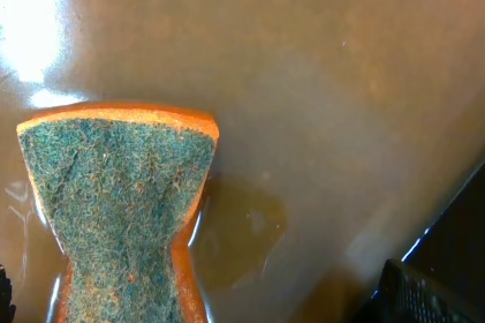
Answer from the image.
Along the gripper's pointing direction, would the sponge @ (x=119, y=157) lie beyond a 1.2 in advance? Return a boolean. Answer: false
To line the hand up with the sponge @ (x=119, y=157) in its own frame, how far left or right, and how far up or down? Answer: 0.7 in left, 1.1 in up
